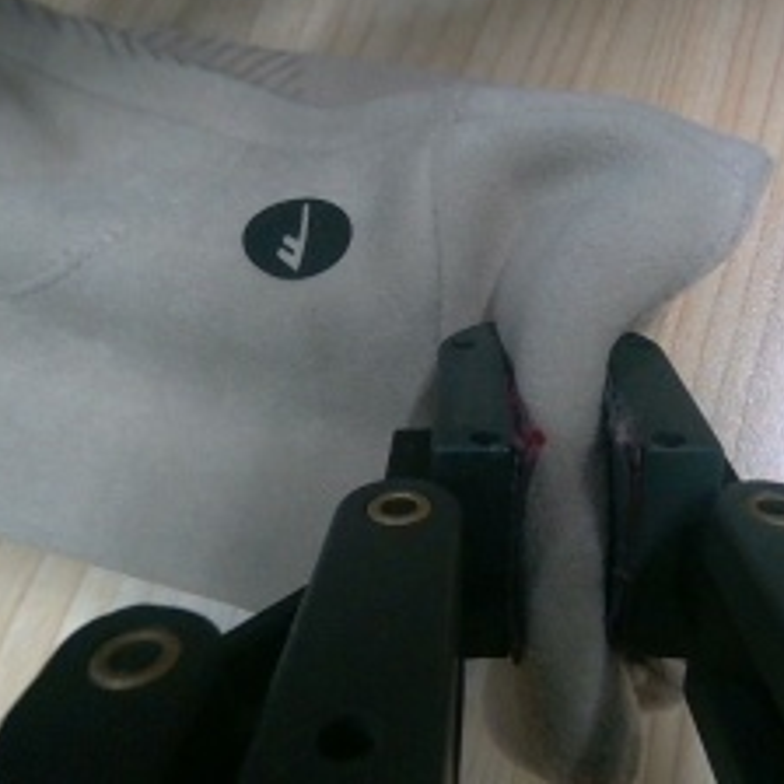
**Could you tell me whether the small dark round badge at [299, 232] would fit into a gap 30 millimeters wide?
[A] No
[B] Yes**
[B]

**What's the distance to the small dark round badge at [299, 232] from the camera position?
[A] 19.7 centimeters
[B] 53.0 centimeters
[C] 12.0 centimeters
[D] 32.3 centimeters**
[C]

